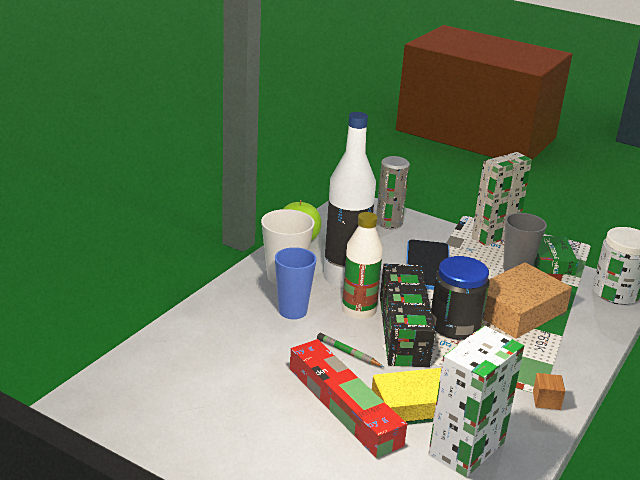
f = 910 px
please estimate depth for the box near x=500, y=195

1.68 m

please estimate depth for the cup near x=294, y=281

1.43 m

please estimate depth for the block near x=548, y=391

1.29 m

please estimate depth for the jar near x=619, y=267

1.53 m

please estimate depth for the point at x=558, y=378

1.31 m

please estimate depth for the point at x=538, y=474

1.19 m

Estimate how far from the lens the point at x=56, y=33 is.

4.85 m

